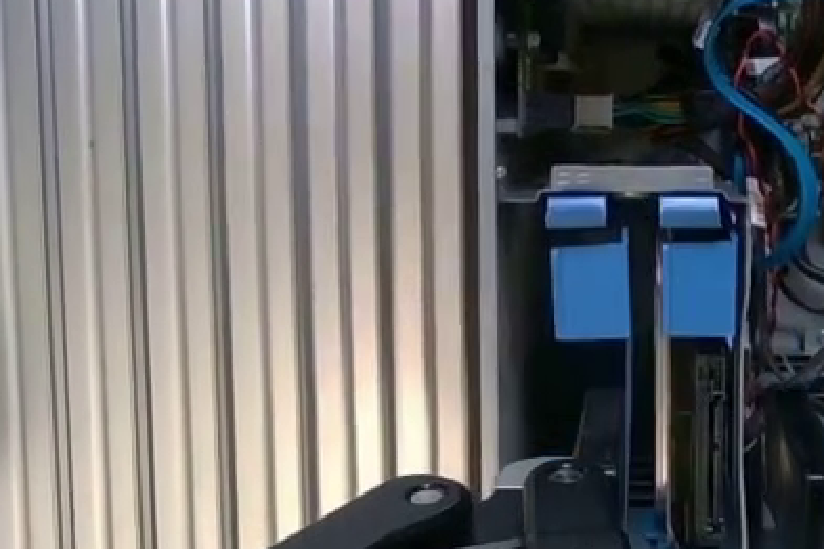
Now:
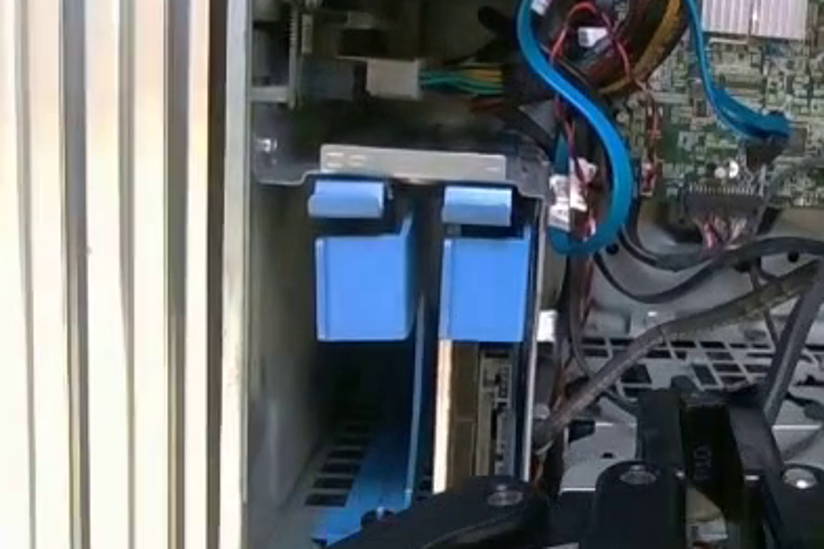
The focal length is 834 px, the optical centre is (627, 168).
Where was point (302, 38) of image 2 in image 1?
[526, 77]
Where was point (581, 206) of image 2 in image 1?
[762, 223]
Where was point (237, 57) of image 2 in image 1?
[488, 90]
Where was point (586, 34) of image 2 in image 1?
[753, 64]
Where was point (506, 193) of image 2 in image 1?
[713, 200]
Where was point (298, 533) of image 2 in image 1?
hidden
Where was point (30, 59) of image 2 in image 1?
[265, 126]
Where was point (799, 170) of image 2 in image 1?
out of view
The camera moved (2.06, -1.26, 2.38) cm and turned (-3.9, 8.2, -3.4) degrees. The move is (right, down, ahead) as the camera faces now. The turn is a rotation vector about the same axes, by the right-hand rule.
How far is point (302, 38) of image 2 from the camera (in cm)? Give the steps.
In image 1: (526, 77)
Lens distortion: small
With the camera's turn undone = (526, 77) rotated by (3.9, -8.2, 3.4) degrees = (408, 6)
Parallax in x = 408 - 302 = 106 px
Pixels from centre = 408 - 627 = -219 px
Depth = (focal length * move right - pixels from centre * move ahead) / parallax = (834 * 2.06 - (-219) * 2.38) / 106 = (1718.04 - (-521.22)) / 106 = 2239.26 / 106 = 21.1 cm
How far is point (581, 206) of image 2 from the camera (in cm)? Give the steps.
In image 1: (762, 223)
Lens distortion: small
With the camera's turn undone = (762, 223) rotated by (3.9, -8.2, 3.4) degrees = (640, 170)
Parallax in x = 640 - 581 = 59 px
Pixels from centre = 640 - 627 = 13 px
Depth = (focal length * move right - pixels from centre * move ahead) / parallax = (834 * 2.06 - 13 * 2.38) / 59 = (1718.04 - 30.94) / 59 = 1687.1 / 59 = 28.6 cm
